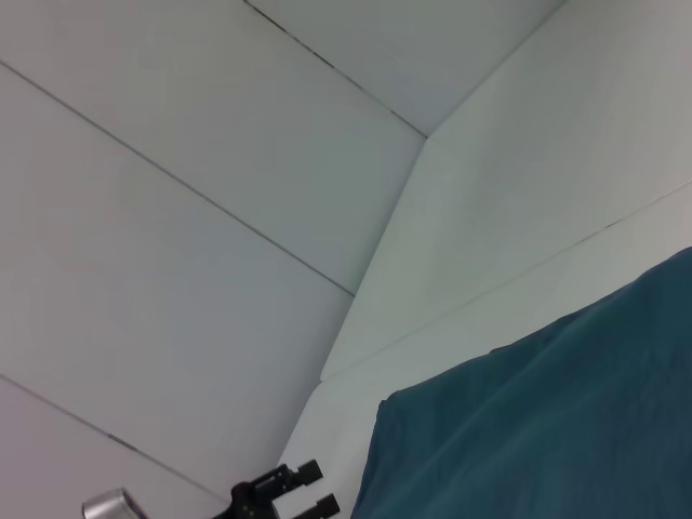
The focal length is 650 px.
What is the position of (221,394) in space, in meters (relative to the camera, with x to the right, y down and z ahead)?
(-0.208, 0.207, 1.037)

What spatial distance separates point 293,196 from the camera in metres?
1.179

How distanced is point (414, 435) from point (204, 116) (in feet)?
2.438

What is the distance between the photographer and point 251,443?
3.405 ft

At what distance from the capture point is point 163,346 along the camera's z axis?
1.017 metres

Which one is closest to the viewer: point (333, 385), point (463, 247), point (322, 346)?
point (463, 247)

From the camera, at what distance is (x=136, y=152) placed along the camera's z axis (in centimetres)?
107.1

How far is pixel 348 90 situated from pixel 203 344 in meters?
0.577

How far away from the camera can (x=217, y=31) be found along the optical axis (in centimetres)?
119.0

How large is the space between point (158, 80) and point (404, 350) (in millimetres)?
659

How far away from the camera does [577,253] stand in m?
0.565

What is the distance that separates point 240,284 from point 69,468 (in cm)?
36.8

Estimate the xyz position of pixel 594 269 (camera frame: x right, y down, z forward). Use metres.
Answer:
(0.193, 0.005, 0.527)

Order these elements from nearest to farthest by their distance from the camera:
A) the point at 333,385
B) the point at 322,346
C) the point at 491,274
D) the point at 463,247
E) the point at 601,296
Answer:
1. the point at 601,296
2. the point at 491,274
3. the point at 463,247
4. the point at 333,385
5. the point at 322,346

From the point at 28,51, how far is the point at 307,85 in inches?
18.64

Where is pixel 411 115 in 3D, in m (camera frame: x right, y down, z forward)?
(0.119, -0.300, 1.328)

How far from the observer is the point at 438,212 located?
1.010 metres

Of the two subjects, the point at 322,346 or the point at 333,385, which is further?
the point at 322,346

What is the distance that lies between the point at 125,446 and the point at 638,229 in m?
0.770

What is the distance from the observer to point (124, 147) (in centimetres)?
106.4

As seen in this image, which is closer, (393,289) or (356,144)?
(393,289)

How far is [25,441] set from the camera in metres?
0.905

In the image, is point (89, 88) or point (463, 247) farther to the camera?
point (89, 88)
